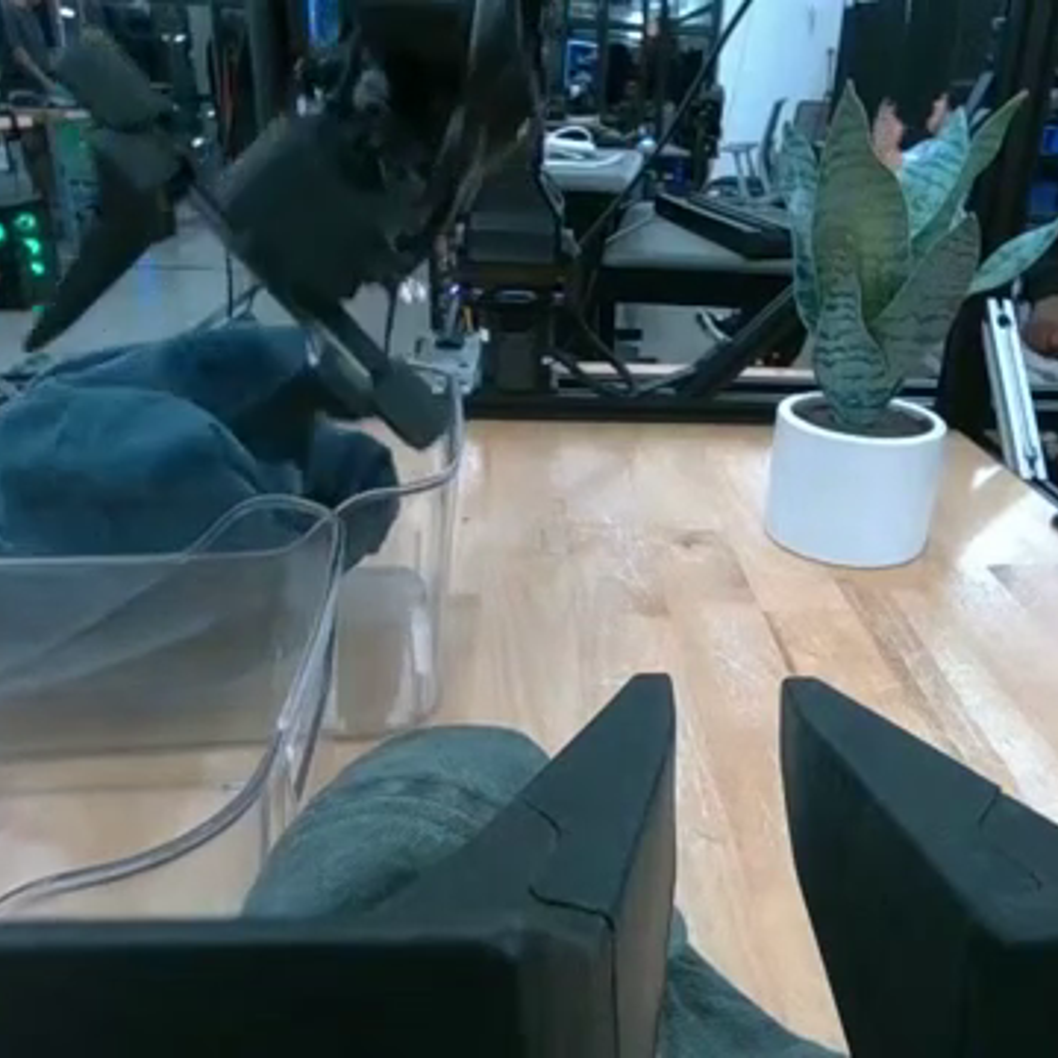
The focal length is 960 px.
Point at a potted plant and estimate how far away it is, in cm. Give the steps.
Location: (886, 230)
Edges: (767, 496), (983, 122)
Apparent size = √((983 − 767)² + (496 − 122)²) = 432 px
Physical size ≈ 22.9 cm
Distance from the camera = focal length × physical size / apparent size = 960 × 22.9 / 432 = 50.9 cm
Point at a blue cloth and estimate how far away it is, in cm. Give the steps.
Location: (145, 442)
Edges: (72, 363), (132, 687)
Apparent size = √((132 − 72)² + (687 − 363)²) = 330 px
Physical size ≈ 12.2 cm
Distance from the camera = focal length × physical size / apparent size = 960 × 12.2 / 330 = 35.5 cm
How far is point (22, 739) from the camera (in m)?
0.359
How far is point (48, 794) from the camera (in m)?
0.331
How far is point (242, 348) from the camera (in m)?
0.355
